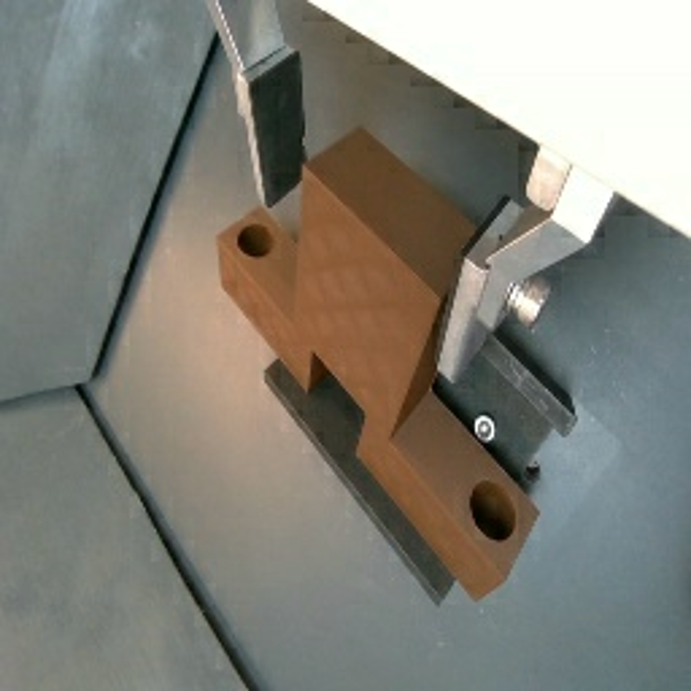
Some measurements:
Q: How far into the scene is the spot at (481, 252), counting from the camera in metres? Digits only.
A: 0.105
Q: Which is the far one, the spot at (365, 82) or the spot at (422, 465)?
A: spot at (365, 82)
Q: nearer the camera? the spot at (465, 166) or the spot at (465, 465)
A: spot at (465, 465)
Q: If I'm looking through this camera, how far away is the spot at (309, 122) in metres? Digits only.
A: 0.249
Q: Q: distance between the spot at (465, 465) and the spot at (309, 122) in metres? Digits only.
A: 0.170
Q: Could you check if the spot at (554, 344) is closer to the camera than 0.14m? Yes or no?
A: no
